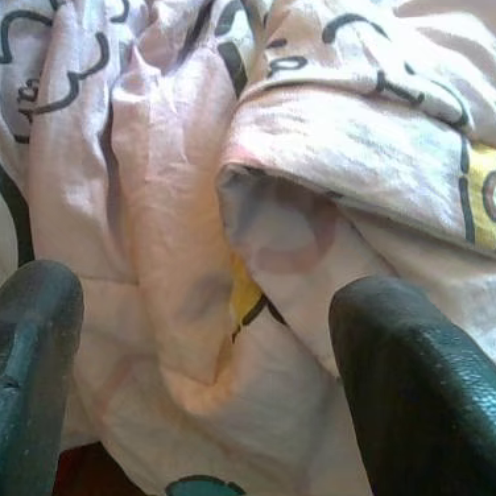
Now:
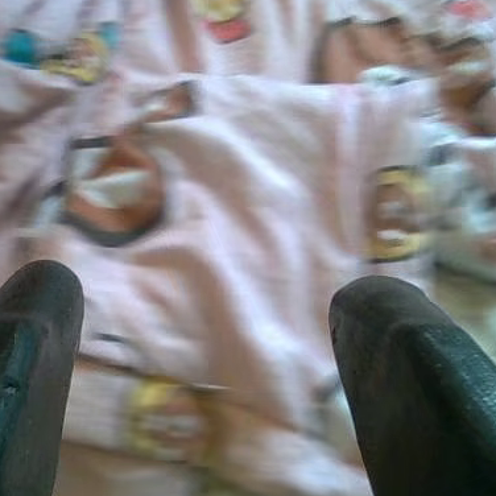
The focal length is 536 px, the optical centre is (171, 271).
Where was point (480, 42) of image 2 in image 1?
out of view
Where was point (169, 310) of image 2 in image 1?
[478, 58]
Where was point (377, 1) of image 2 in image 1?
out of view
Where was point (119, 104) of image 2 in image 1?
out of view
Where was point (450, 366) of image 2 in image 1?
on the gripper
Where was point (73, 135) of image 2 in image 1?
out of view
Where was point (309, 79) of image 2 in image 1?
out of view
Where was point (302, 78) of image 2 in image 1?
out of view
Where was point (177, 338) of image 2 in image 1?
out of view
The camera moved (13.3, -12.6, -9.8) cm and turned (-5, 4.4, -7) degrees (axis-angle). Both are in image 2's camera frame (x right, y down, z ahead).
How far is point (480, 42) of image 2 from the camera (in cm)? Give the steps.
Match in image 1: out of view, so can't triangulate
Depth: about 55.1 cm
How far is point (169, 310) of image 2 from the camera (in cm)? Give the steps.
Match in image 1: (478, 58)
Lens distortion: small
Without the rotation = (478, 58) rotated by (5, -4.4, 7) degrees = (461, 49)
Disparity in x = 461 - 169 = 292 px
Pixels from centre = 461 - 171 = 290 px
Depth = (focal length * move right - pixels from centre * move ahead) / disparity = (536 * 13.3 - 290 * (-9.8)) / 292 = (7128.8 - (-2842)) / 292 = 9970.8 / 292 = 34.1 cm
